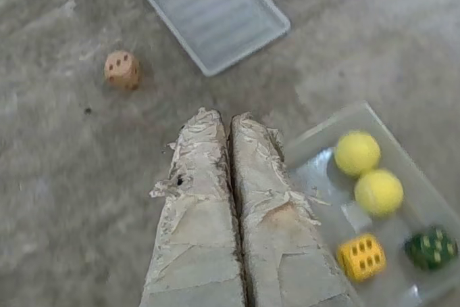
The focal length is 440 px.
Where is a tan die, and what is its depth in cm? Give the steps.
Pixel: (122, 69)
Opposite edges: (122, 51), (122, 88)
Apparent span = 88 - 51 = 37 px
True span ~ 6.4 cm
Depth = focal length * true span / apparent span = 440 * 6.4 / 37 = 76.1 cm
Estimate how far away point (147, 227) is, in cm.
68.4
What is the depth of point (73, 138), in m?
0.752
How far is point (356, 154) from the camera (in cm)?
63.9
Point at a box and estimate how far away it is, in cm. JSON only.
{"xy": [456, 278], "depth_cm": 58.9}
